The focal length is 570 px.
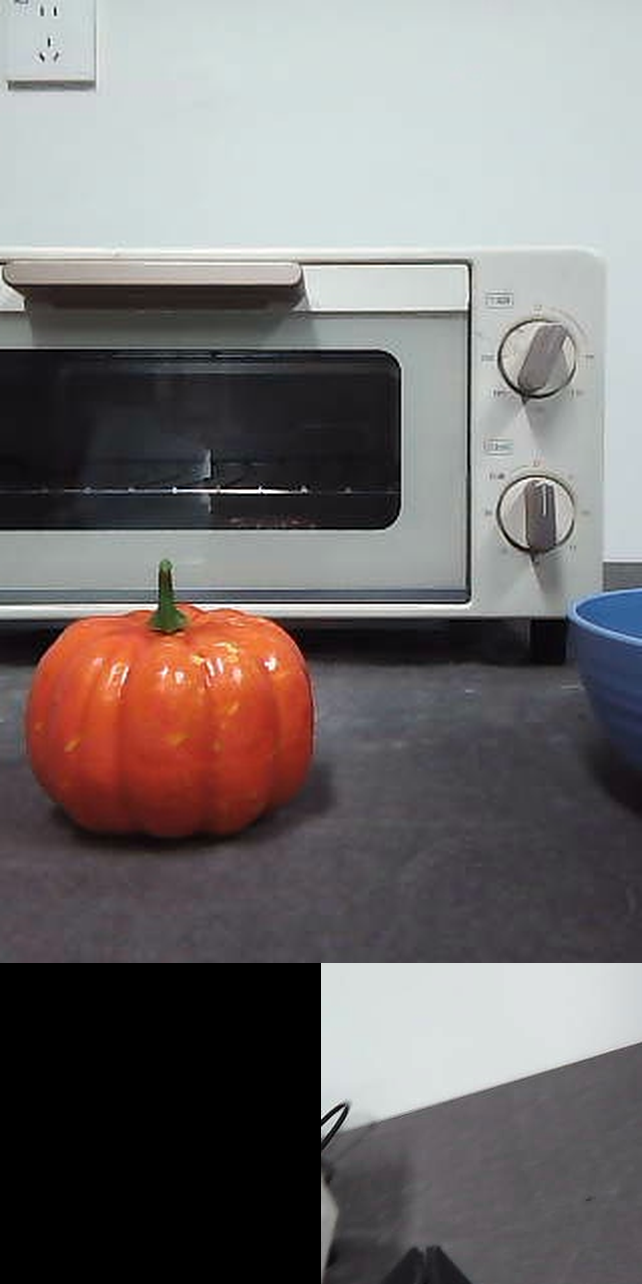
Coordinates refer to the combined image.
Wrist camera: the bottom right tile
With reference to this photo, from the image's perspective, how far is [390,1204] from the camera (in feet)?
1.909

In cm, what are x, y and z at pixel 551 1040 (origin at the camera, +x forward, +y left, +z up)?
(73.6, -8.7, 10.4)

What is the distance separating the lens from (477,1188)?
564 mm

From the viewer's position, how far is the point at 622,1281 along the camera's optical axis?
41.7 cm

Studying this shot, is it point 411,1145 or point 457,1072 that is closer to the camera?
point 411,1145

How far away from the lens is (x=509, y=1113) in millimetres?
687

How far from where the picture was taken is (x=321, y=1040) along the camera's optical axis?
2.326 feet

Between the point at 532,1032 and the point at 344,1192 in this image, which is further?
the point at 532,1032

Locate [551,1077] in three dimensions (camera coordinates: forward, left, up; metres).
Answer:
(0.743, -0.088, 0.058)

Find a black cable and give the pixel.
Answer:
(329, 1131)

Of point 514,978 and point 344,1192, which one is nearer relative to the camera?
point 344,1192

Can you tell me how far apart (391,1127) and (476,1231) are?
27.8cm

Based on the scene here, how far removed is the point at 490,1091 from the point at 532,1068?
61 mm

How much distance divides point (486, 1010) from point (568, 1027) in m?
0.104

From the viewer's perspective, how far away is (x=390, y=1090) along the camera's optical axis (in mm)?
751

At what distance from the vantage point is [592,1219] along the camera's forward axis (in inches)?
18.98

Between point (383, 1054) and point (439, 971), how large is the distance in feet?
0.415

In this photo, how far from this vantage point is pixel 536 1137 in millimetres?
622
